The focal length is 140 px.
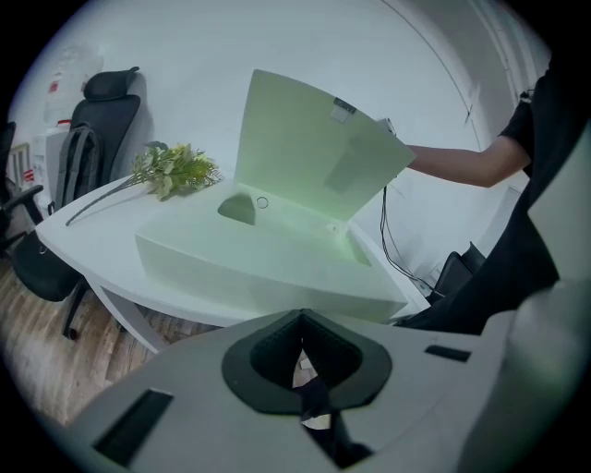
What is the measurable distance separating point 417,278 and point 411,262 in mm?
572

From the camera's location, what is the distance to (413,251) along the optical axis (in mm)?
1149

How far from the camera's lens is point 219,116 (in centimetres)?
42.7

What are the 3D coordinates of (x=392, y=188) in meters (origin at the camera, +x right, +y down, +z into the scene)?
(0.597, -0.300, 0.740)

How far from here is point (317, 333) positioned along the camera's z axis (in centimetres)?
8.0

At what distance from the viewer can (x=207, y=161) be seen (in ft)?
0.89

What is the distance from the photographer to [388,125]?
0.24 meters

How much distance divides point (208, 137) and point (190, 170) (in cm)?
38.8

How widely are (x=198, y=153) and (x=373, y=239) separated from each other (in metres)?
1.07

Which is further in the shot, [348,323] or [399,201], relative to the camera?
[399,201]

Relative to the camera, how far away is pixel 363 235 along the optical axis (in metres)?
0.63

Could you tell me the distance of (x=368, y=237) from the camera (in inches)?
25.20

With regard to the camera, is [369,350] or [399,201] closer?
[369,350]

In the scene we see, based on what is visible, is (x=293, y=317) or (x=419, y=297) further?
(x=419, y=297)

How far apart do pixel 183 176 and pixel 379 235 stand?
1102 mm

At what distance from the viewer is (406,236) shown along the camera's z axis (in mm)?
1007

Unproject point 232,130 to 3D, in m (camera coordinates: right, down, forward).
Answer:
(-0.271, -0.450, 0.473)

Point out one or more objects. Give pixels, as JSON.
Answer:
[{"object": "lid", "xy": [305, 148]}]
